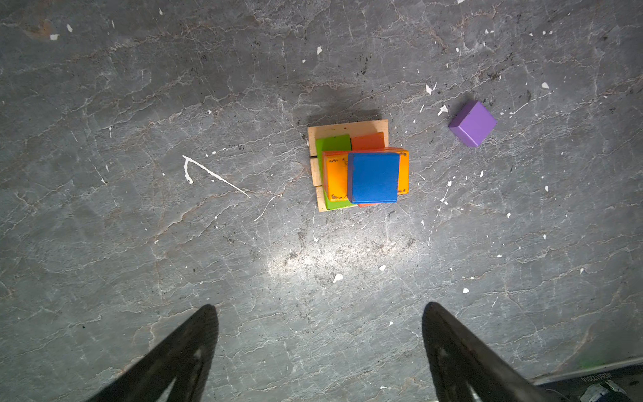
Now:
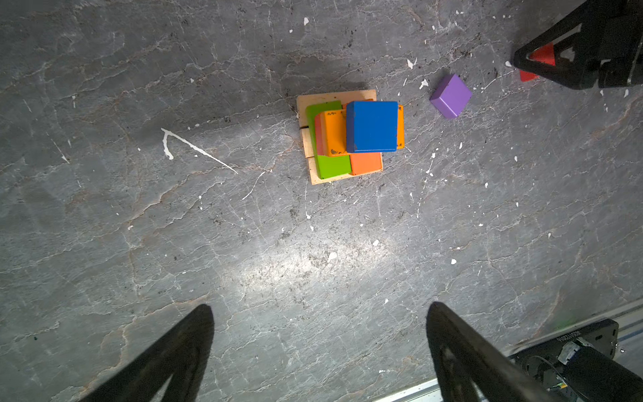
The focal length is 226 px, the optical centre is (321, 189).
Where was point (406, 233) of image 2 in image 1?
[415, 260]
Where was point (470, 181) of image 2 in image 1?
[490, 211]
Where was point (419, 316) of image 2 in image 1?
hidden
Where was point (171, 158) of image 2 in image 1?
[191, 182]
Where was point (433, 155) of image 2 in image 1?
[449, 183]
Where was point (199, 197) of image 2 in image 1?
[215, 217]
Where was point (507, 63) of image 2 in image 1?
[544, 85]
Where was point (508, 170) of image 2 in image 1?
[537, 200]
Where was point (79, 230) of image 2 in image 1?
[116, 241]
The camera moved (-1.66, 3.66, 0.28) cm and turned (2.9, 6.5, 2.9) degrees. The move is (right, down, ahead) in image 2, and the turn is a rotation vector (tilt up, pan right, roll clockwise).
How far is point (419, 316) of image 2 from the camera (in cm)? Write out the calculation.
Same point in image 1: hidden, so can't triangulate
Depth by eye ≈ 28.6 cm
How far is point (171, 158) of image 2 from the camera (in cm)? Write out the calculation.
Same point in image 1: (191, 182)
Lens distortion: small
With the camera's turn undone = (191, 182) rotated by (-2.9, -6.5, -2.9) degrees = (154, 201)
Parallax in y = 201 − 158 = 43 px
Pixels from centre = 201 − 189 = 12 px
Depth = (focal length × move down − pixels from centre × move ahead) / parallax = (226 × 3.66 − 12 × 0.28) / 43 = (827.16 − 3.36) / 43 = 823.8 / 43 = 19.2 cm
